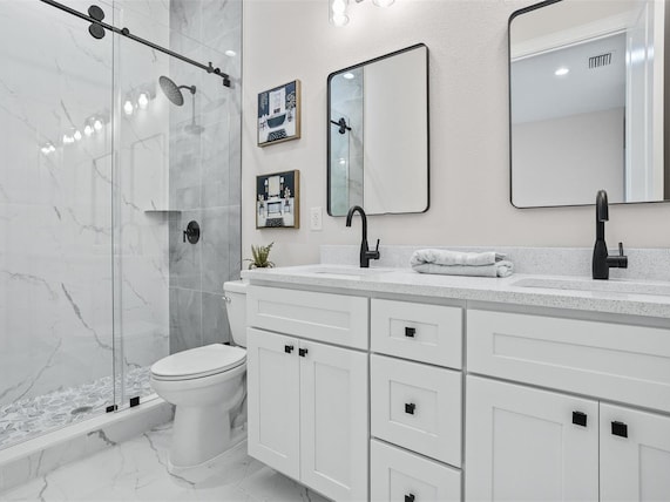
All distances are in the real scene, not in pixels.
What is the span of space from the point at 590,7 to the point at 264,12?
1.64 meters

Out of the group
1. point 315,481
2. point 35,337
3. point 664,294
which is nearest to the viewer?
point 664,294

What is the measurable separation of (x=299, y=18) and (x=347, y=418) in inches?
76.8

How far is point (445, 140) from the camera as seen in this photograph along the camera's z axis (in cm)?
156

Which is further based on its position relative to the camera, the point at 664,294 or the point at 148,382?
the point at 148,382

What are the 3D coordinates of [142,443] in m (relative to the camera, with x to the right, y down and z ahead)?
(-0.95, 0.95, 1.89)

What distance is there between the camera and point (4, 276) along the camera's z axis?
1955 mm

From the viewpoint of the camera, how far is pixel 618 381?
83 cm

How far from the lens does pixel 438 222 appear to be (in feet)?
5.22

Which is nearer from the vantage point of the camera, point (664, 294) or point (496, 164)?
point (664, 294)

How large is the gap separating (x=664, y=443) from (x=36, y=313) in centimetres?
259

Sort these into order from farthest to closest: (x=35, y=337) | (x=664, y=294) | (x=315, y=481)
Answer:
(x=35, y=337) → (x=315, y=481) → (x=664, y=294)

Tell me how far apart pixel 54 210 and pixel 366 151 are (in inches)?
66.9

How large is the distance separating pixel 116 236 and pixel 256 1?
157 centimetres

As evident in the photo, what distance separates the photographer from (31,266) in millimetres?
2024

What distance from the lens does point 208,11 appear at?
2499 mm

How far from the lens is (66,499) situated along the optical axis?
4.85ft

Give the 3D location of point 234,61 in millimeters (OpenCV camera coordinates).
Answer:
(-620, -1162, 2351)

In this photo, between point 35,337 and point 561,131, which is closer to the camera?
point 561,131

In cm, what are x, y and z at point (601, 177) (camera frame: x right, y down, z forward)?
(87, -24, 127)

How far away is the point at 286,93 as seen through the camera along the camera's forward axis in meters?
2.06

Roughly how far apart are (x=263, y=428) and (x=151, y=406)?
0.88 meters

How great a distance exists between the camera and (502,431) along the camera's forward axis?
0.97 meters
